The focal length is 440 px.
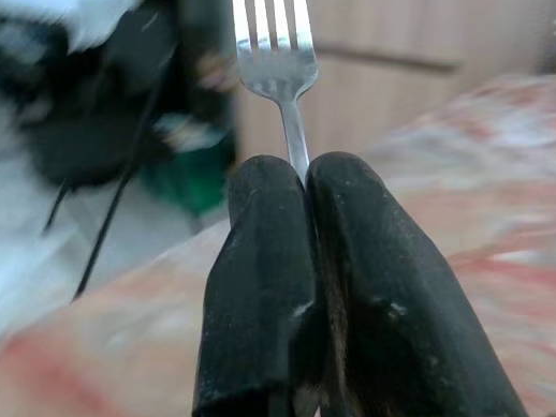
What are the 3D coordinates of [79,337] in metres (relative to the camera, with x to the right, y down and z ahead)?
(-0.104, 0.068, 0.224)

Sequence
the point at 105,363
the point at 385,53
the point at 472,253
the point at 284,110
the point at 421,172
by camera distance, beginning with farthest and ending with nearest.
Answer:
1. the point at 385,53
2. the point at 421,172
3. the point at 472,253
4. the point at 105,363
5. the point at 284,110

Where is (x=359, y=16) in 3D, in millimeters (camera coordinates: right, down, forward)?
(157, -376, 839)

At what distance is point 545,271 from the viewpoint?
10.73 inches

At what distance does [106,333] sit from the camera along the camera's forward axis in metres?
0.23

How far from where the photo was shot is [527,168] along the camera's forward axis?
0.40 metres

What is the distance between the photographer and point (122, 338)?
223mm

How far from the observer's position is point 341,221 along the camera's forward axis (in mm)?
72

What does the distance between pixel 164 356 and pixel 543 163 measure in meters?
0.37

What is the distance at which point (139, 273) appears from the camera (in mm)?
270

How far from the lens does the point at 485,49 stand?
81.1cm

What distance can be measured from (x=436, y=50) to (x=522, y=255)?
600 mm

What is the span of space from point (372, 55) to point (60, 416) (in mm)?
823

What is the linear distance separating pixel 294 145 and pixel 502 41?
0.91 m

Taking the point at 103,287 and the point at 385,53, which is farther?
the point at 385,53

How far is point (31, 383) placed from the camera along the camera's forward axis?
0.653 feet

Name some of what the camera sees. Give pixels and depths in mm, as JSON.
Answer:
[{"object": "fork", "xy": [278, 69], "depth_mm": 119}]

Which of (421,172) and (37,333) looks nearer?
(37,333)
